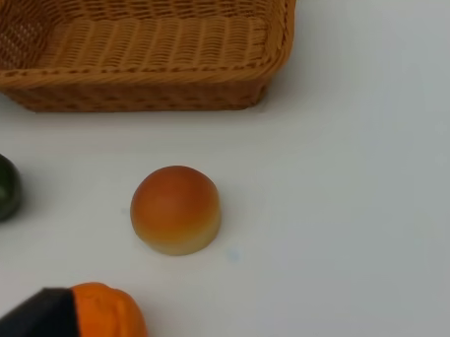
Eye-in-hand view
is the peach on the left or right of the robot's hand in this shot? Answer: left
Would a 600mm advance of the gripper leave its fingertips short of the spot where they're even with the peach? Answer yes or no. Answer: no
